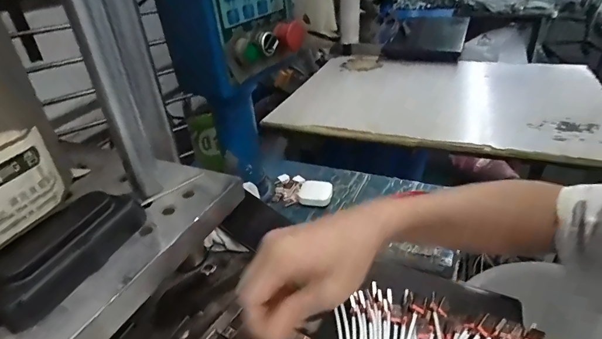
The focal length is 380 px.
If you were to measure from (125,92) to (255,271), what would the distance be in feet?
0.554

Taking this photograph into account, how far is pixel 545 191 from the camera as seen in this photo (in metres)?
0.371

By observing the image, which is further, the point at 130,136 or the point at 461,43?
the point at 461,43

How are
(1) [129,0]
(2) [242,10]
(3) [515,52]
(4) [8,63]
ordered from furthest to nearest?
(3) [515,52], (2) [242,10], (1) [129,0], (4) [8,63]

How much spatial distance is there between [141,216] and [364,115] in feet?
4.109

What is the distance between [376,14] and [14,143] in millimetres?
1504

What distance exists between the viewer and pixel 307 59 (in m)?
1.328

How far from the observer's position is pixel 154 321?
40.7 centimetres

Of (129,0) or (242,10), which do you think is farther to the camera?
(242,10)

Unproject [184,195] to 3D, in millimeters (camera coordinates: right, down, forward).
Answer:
(-100, 22, 322)

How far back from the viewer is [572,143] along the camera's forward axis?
0.732m

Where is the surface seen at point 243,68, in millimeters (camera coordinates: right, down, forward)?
(-73, -126, 473)

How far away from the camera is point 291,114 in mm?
1636

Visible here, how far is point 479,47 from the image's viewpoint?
161.2 centimetres

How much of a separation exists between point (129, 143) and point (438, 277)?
1.202 feet

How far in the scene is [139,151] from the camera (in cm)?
30.5

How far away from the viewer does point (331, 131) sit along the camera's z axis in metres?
0.898

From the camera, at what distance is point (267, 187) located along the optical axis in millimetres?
613

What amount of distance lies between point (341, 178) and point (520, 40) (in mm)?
1184

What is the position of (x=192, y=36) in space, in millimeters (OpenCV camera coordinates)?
(-127, -156, 441)

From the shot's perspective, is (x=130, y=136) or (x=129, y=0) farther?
(x=129, y=0)

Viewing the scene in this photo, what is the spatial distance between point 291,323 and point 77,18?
26.2 centimetres

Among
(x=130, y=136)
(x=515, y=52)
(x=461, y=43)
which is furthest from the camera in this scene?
(x=461, y=43)
